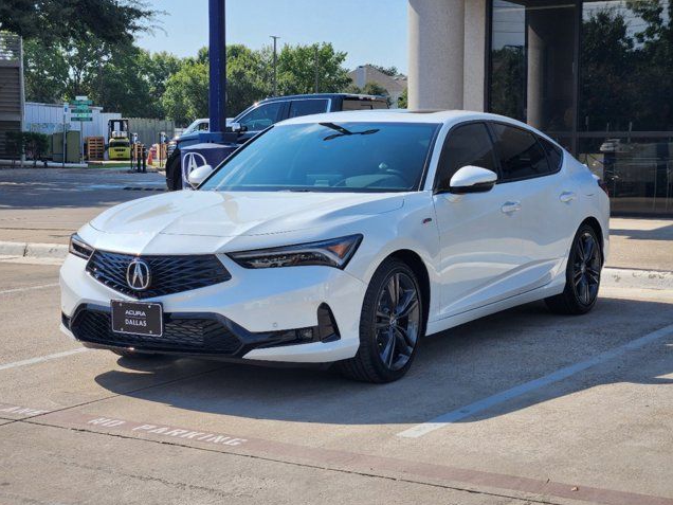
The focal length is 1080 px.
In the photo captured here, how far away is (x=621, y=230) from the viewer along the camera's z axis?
14.6 m

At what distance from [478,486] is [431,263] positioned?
7.58 feet

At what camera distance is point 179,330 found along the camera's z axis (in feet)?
19.2

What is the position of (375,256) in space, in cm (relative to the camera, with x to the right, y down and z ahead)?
(22, 2, 605)

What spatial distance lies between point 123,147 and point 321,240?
53283mm

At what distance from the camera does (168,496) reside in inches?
174

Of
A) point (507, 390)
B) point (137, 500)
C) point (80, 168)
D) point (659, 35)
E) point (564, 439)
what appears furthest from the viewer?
point (80, 168)

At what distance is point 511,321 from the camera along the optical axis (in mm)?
8454

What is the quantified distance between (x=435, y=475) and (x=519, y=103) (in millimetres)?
13450

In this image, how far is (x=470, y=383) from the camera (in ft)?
20.8

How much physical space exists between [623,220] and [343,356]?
37.1 ft

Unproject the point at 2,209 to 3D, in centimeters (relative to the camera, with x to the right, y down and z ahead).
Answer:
(-665, -86, 2149)

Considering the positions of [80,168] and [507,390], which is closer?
[507,390]

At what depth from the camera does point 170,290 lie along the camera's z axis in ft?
19.2

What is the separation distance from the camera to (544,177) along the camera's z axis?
8.13m

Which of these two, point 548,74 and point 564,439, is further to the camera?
point 548,74

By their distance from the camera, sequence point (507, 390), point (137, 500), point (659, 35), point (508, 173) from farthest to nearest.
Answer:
1. point (659, 35)
2. point (508, 173)
3. point (507, 390)
4. point (137, 500)

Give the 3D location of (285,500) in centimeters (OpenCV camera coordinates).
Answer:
(-21, 99, 434)

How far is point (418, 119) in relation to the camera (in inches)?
292

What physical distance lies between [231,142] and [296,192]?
542 cm

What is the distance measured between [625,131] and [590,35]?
1.63m

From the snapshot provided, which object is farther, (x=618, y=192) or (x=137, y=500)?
(x=618, y=192)

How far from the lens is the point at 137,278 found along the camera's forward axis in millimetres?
5909
